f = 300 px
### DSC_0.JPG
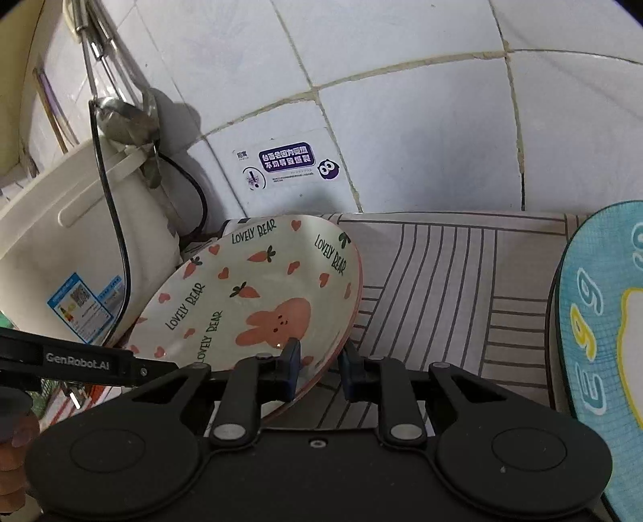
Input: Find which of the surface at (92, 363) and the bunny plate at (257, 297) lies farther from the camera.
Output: The bunny plate at (257, 297)
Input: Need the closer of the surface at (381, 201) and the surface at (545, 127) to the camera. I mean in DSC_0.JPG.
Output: The surface at (545, 127)
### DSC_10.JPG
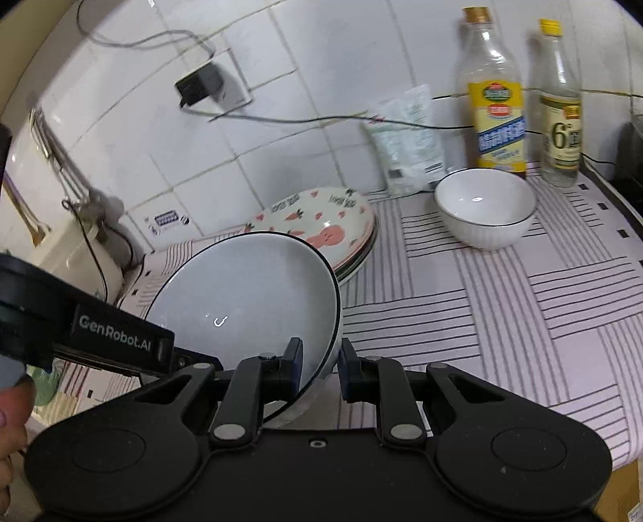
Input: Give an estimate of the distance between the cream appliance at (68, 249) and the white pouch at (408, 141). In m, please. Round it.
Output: 0.62 m
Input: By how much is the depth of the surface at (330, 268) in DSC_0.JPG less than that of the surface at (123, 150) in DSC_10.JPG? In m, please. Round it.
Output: 0.23 m
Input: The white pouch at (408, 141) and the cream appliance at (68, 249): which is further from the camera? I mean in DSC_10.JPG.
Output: The cream appliance
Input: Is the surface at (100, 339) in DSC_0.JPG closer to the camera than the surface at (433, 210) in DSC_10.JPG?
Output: Yes
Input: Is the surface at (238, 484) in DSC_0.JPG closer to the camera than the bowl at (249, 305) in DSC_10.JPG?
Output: Yes
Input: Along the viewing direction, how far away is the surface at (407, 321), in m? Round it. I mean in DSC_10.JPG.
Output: 0.28 m
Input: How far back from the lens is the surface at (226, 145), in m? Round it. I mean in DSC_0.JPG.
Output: 0.29 m
